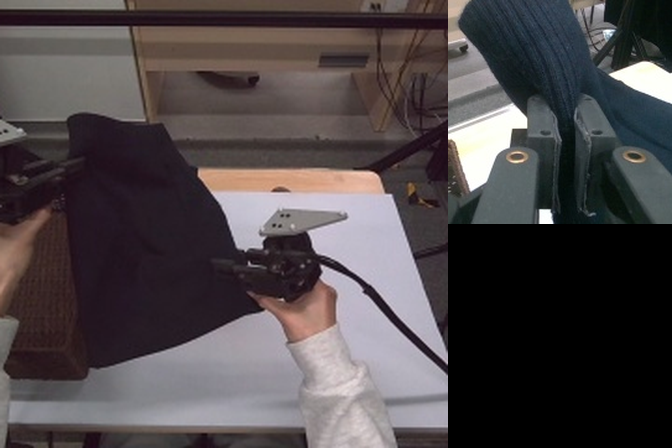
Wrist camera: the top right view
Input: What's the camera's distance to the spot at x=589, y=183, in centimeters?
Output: approx. 8.0 cm
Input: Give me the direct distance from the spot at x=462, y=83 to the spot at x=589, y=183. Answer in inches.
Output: approx. 66.0 in
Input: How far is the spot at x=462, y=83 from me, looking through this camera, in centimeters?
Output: approx. 162.2 cm
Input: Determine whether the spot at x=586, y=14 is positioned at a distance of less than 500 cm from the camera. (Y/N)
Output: Y
